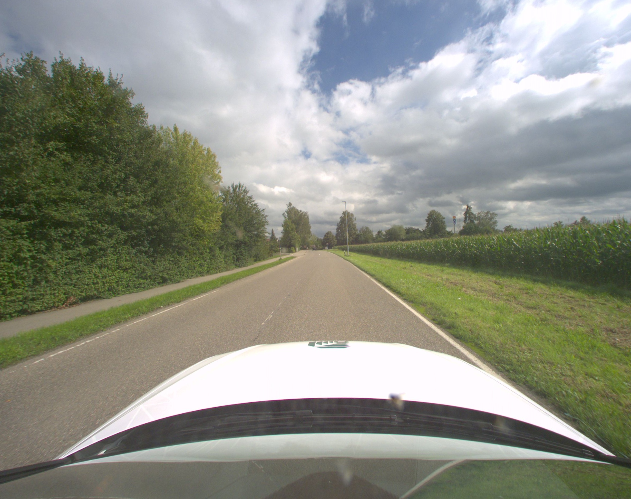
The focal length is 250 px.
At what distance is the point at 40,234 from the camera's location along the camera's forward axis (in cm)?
873

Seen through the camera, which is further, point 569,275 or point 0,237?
point 569,275

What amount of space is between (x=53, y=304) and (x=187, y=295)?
5073 mm

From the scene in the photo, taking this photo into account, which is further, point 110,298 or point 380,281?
point 110,298

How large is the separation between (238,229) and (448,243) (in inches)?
786

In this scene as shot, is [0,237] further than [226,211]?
No

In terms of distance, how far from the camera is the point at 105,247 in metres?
10.5

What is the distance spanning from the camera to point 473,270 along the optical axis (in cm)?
1291

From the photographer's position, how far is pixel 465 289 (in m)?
7.89

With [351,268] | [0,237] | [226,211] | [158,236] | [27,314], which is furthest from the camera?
[226,211]

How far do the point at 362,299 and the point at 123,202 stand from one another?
1099cm

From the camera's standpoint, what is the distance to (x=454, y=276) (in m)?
10.7

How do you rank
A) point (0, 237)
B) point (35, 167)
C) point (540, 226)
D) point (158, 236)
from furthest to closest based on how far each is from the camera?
point (158, 236), point (540, 226), point (0, 237), point (35, 167)

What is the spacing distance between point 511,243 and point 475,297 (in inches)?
280

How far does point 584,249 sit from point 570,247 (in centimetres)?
89

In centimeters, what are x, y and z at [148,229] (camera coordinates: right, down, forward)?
(-837, -98, 1285)

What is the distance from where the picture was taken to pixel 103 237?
10824 millimetres

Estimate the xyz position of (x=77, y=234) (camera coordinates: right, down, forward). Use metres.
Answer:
(-8.70, -0.55, 9.47)

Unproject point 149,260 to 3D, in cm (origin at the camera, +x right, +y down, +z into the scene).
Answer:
(-871, 57, 1351)

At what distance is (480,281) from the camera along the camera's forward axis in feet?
29.8

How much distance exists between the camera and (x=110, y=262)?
1119 centimetres

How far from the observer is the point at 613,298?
5.90 metres

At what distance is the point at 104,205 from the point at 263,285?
7.03m
